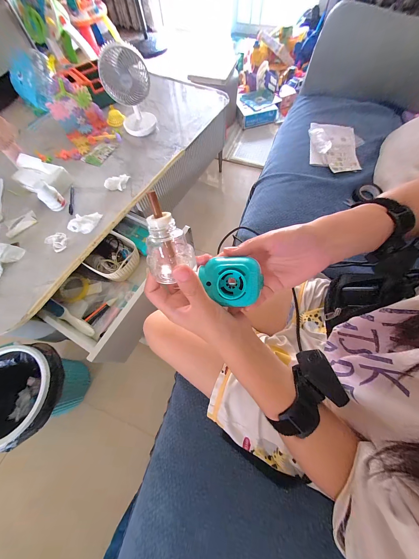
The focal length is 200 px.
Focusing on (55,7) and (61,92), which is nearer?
(61,92)

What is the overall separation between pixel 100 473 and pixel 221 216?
6.080ft

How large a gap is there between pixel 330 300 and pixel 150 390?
950mm

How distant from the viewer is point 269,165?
698 mm

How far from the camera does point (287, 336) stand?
0.40 m

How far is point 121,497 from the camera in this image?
4.187 ft

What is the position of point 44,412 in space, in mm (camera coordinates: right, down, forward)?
(-494, 399, 595)

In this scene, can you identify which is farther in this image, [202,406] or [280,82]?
[280,82]

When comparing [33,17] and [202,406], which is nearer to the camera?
[202,406]

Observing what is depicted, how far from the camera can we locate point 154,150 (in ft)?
2.68

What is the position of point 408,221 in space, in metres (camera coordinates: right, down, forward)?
(0.248, -0.073, 0.248)

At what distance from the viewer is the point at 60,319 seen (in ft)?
2.04

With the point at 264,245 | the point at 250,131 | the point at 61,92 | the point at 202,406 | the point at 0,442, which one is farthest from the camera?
the point at 250,131

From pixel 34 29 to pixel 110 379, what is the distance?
2.61 metres

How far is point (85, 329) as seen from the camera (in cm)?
63.3

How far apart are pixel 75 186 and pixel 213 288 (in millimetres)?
806

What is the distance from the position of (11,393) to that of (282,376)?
2.981ft

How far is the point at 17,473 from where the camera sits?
1.11 m

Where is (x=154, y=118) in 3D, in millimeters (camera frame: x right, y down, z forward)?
(-242, -705, 870)

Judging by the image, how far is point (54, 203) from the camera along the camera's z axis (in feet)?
2.14

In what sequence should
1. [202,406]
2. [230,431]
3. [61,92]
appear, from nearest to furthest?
[230,431] → [202,406] → [61,92]

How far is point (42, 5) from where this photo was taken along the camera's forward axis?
4.825ft

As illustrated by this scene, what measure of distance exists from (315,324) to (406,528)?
0.27 meters
